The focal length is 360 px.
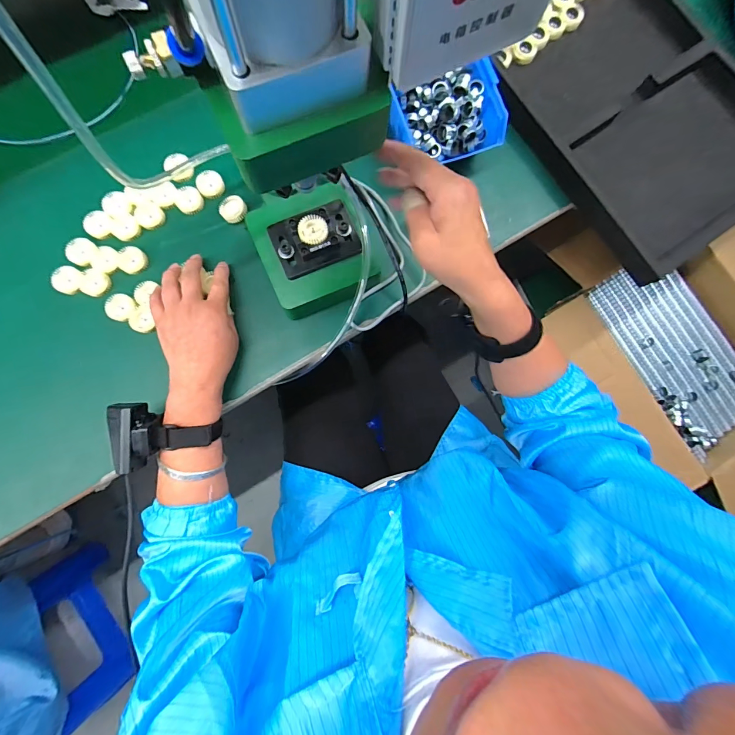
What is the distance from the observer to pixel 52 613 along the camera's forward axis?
3.289ft

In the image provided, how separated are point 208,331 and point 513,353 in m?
0.319

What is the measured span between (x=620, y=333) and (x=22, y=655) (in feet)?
4.271

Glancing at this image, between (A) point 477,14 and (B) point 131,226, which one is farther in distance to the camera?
(B) point 131,226

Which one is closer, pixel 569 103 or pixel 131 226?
pixel 131 226

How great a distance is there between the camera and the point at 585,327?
0.622 meters

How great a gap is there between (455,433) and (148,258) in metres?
0.515

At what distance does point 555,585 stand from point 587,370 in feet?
1.760

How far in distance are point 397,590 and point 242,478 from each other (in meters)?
1.187

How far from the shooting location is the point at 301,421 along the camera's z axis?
0.637m

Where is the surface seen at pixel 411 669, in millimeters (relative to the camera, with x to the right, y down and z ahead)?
(25, 174, 206)

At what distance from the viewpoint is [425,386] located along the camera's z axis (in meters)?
0.683

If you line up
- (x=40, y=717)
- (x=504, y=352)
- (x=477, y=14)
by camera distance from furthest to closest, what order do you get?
(x=40, y=717), (x=504, y=352), (x=477, y=14)

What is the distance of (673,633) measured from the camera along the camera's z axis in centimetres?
16.6

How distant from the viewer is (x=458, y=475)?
35.4cm

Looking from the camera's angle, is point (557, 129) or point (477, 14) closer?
point (477, 14)

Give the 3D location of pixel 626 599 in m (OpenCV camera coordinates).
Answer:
(0.132, 0.118, 0.183)

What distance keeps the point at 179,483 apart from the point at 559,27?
2.515 feet

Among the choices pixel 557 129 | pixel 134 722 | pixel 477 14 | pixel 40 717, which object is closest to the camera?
pixel 477 14

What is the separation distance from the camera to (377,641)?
0.673 ft

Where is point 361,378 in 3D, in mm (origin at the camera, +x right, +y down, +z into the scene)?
(-13, 23, 743)

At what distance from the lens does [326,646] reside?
23.9cm

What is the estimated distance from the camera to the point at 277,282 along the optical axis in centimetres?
41.1
